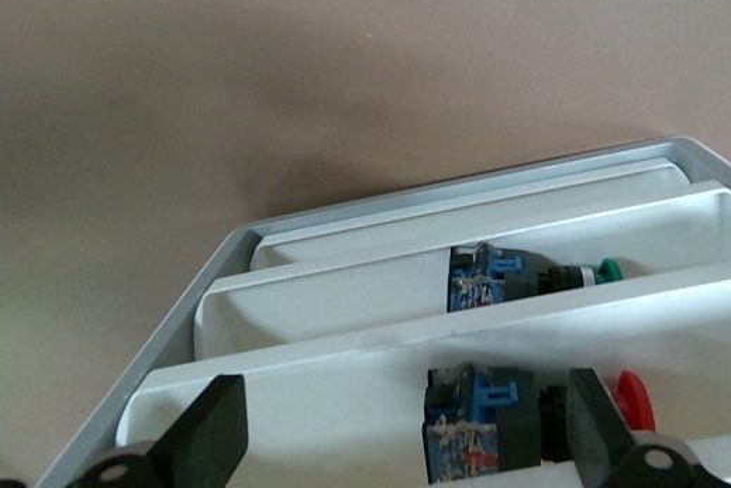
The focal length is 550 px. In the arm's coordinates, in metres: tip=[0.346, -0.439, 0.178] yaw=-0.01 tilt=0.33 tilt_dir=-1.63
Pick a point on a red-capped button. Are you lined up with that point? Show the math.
Red-capped button: at (531, 415)
Spot straight below the gripper: (415, 319)
Error right in the image ≈ 0.038 m
Error up in the image ≈ -0.018 m
Image right, in the arm's axes = (cos(yaw), sin(yaw)) = (cos(-0.01), sin(-0.01)) = (1.000, -0.010)
Image up, in the arm's axes = (-sin(yaw), cos(yaw)) = (0.010, 1.000)
Move = error right * image right + error up * image up = 0.038 * (1.000, -0.010) + (-0.018) * (0.010, 1.000) = (0.038, -0.018) m
Goal = tip + move = (0.346, -0.439) + (0.038, -0.018) = (0.384, -0.457) m
Distance to move = sqrt(0.038^2 + (-0.018)^2) = 0.042 m
Lined up (within 0.02 m)? 0.042 >= 0.02, so no
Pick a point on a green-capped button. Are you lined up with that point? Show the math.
Green-capped button: at (531, 275)
Spot straight below the gripper: (415, 319)
Error right in the image ≈ 0.047 m
Error up in the image ≈ -0.010 m (measured parallel to the ground, though from here the point appears above the landing spot)
Image right, in the arm's axes = (cos(yaw), sin(yaw)) = (cos(-0.01), sin(-0.01)) = (1.000, -0.010)
Image up, in the arm's axes = (-sin(yaw), cos(yaw)) = (0.010, 1.000)
Move = error right * image right + error up * image up = 0.047 * (1.000, -0.010) + (-0.010) * (0.010, 1.000) = (0.047, -0.010) m
Goal = tip + move = (0.346, -0.439) + (0.047, -0.010) = (0.393, -0.449) m
Distance to move = sqrt(0.047^2 + (-0.010)^2) = 0.048 m
Lined up (within 0.02 m)? 0.048 >= 0.02, so no
